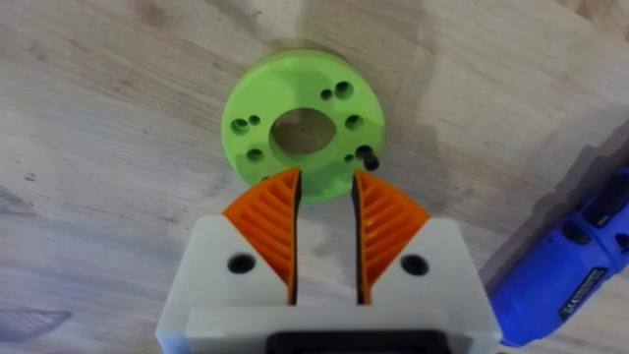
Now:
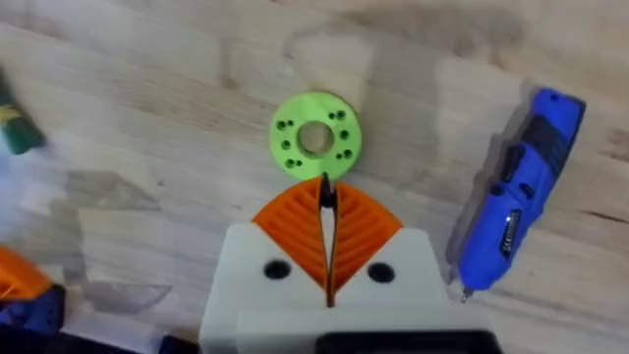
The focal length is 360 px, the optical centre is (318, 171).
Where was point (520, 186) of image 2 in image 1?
[616, 237]
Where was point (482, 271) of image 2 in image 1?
[522, 331]
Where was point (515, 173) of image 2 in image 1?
[615, 217]
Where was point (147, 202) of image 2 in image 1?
[11, 203]
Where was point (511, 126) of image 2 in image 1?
[616, 136]
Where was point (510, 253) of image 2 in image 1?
[569, 314]
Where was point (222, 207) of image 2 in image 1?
[145, 219]
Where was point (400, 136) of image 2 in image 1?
[446, 136]
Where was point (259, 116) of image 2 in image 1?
[211, 82]
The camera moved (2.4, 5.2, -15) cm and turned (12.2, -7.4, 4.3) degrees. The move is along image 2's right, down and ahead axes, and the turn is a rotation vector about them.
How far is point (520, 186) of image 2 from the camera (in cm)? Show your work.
Same point in image 1: (616, 237)
Lens distortion: small
With the camera's turn undone = (616, 237) rotated by (-12.2, 7.4, -4.3) degrees = (736, 306)
Shift in x = 736 − 520 = 216 px
Pixels from centre = 736 − 318 = 418 px
Depth = (focal length × move right − pixels from centre × move ahead) ÷ shift = (360 × 2.4 − 418 × (-15)) ÷ 216 = (864 − (-6270)) ÷ 216 = 7134 ÷ 216 = 33.0 cm
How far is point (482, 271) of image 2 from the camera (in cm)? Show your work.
Same point in image 1: (522, 331)
Lens distortion: small
With the camera's turn undone = (522, 331) rotated by (-12.2, 7.4, -4.3) degrees = (641, 434)
Shift in y = 434 − 271 = 163 px
Pixels from centre = 434 − 171 = 263 px
Depth = (focal length × move down − pixels from centre × move ahead) ÷ shift = (360 × 5.2 − 263 × (-15)) ÷ 163 = (1872 − (-3945)) ÷ 163 = 5817 ÷ 163 = 35.7 cm
